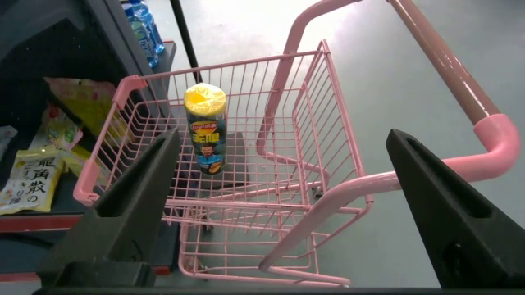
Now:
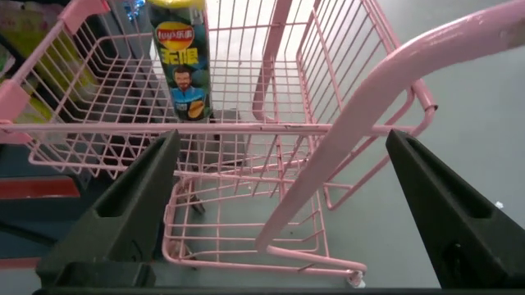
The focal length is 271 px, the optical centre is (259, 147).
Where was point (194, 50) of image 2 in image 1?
[217, 134]
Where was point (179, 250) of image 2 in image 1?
[193, 264]
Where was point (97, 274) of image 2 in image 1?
on the gripper
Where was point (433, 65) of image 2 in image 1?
[358, 195]
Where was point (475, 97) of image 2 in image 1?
[456, 123]
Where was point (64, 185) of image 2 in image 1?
hidden
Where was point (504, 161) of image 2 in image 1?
[478, 183]
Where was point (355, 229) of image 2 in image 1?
[344, 245]
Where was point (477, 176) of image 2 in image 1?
hidden
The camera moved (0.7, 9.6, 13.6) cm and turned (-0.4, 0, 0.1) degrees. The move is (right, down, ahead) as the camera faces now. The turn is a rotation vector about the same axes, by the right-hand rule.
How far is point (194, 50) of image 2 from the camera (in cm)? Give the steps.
Same point in image 1: (217, 134)
Lens distortion: small
Without the rotation = (217, 134) rotated by (0.4, 0, -0.1) degrees = (217, 132)
Parallax in y = 132 − 50 = 82 px
Pixels from centre = 132 − 147 = -15 px
Depth = (focal length × move down − pixels from centre × move ahead) ÷ parallax = (271 × 9.6 − (-15) × 13.6) ÷ 82 = (2601.6 − (-204)) ÷ 82 = 2805.6 ÷ 82 = 34.2 cm
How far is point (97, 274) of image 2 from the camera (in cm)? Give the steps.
Same point in image 1: it moves with the camera, so can't triangulate
Estimated depth ≈ 6.1 cm
